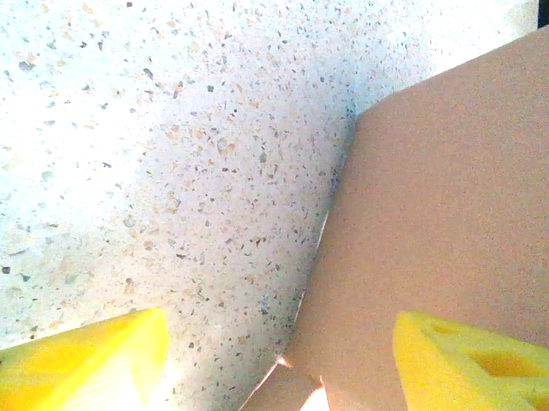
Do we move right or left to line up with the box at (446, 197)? Right.
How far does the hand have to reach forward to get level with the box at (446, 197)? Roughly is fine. 52 millimetres.
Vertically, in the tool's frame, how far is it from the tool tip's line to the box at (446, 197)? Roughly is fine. Up: 16 millimetres.
